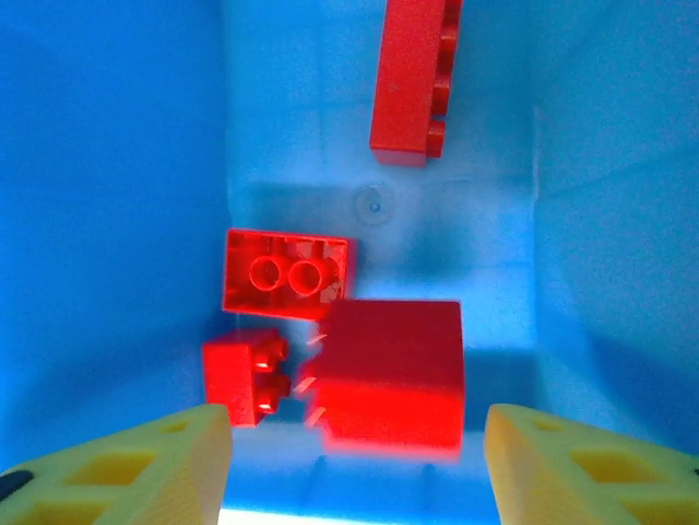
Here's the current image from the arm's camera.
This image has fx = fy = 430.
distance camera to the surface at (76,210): 10.5 centimetres
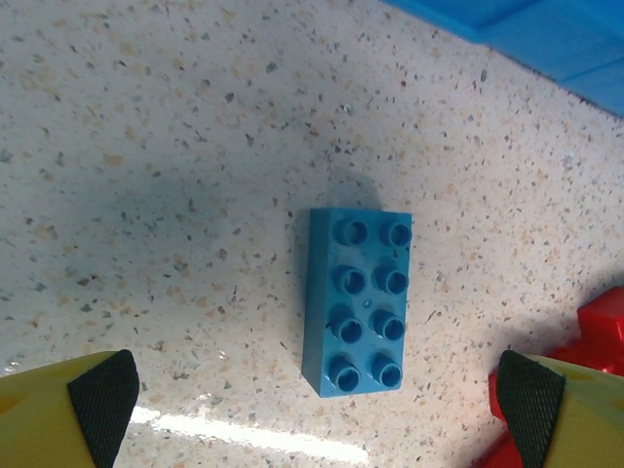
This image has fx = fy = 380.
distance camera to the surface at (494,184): 17.0 centimetres
